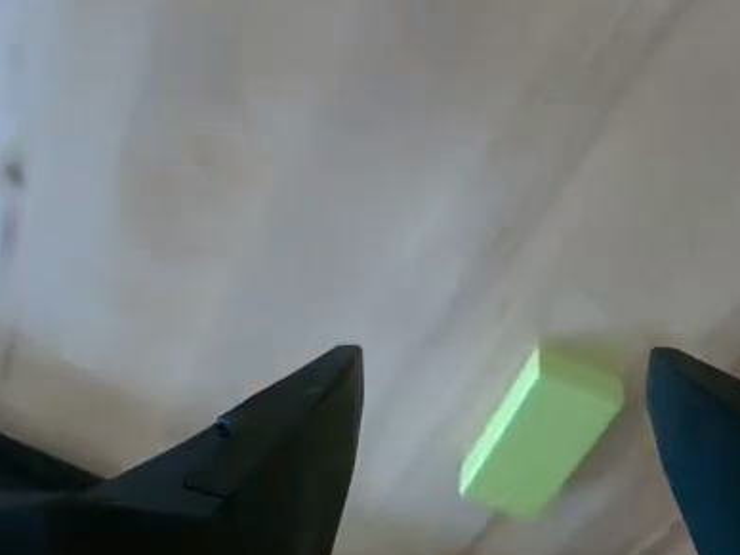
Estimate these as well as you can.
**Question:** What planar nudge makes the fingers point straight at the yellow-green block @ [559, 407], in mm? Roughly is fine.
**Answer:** right: 21 / down: 53

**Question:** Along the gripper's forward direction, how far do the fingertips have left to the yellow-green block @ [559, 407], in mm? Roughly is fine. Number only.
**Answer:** 74

